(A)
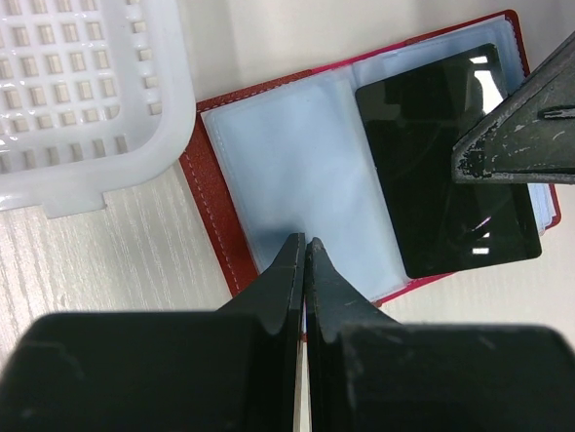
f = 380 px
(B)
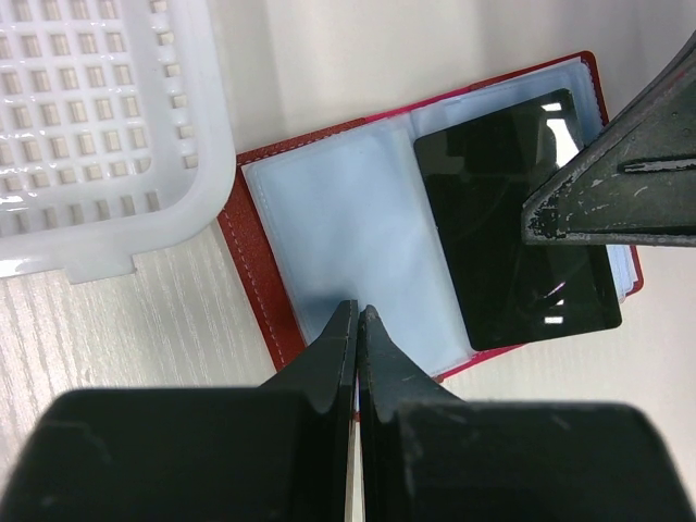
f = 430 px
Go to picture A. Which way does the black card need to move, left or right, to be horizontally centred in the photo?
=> left
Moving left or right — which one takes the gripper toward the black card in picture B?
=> right
